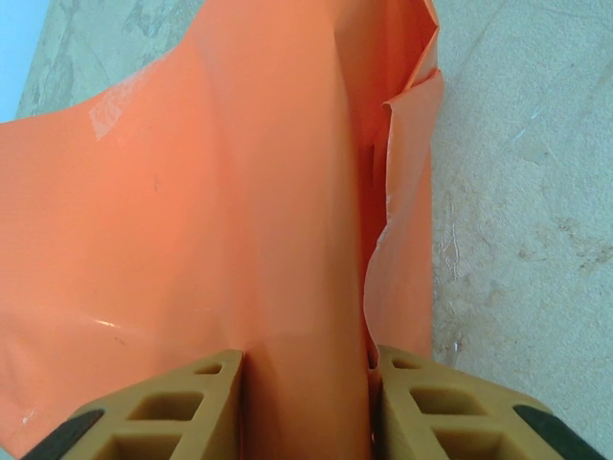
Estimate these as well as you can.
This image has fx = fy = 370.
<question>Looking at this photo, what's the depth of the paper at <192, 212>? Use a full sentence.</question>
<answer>The paper at <192, 212> has a depth from the camera of 11.0 centimetres.</answer>
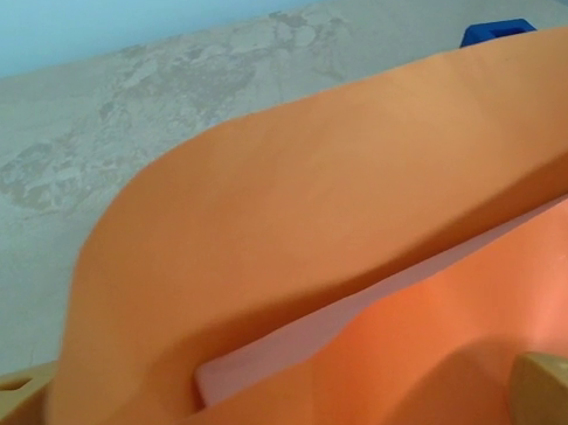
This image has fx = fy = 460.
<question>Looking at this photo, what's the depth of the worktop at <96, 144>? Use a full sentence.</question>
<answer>The worktop at <96, 144> has a depth from the camera of 37.6 centimetres.</answer>
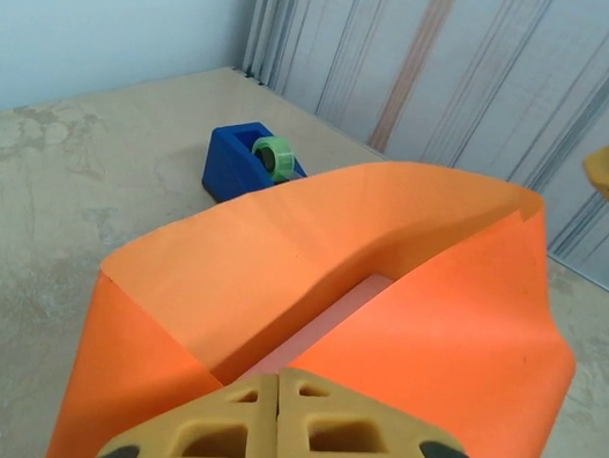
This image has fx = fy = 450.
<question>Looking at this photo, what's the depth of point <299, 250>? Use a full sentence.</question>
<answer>Point <299, 250> has a depth from the camera of 14.5 centimetres.</answer>
